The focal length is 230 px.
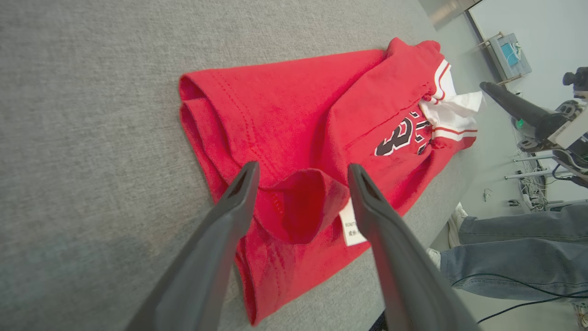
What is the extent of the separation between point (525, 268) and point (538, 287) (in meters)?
0.044

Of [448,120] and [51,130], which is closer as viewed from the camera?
[51,130]

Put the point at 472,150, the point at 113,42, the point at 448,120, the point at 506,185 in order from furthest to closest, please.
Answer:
the point at 506,185 > the point at 472,150 > the point at 448,120 > the point at 113,42

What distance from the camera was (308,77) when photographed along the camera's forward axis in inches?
6.40

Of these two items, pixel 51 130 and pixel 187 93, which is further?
pixel 187 93

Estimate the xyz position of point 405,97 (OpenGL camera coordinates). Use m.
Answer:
(0.116, 0.064, -0.230)

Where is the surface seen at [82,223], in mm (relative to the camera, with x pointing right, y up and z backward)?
(-82, -25, -83)

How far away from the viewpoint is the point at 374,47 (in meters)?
0.263

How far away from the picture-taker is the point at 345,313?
6.59 inches

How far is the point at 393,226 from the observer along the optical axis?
2.86 inches

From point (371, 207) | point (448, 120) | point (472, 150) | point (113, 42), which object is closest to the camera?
point (371, 207)

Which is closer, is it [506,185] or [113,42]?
[113,42]

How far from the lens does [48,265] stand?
2.96 inches

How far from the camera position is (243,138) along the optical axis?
0.409 ft

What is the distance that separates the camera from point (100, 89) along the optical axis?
95mm

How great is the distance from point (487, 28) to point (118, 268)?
3.117 m

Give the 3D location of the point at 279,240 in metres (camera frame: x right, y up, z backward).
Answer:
(-0.008, -0.045, -0.124)

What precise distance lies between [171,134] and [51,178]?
0.047 metres

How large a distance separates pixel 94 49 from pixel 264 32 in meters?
0.104

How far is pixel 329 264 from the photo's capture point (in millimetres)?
144

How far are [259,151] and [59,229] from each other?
0.304 ft

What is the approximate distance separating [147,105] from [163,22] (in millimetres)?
52

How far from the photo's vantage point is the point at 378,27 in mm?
291
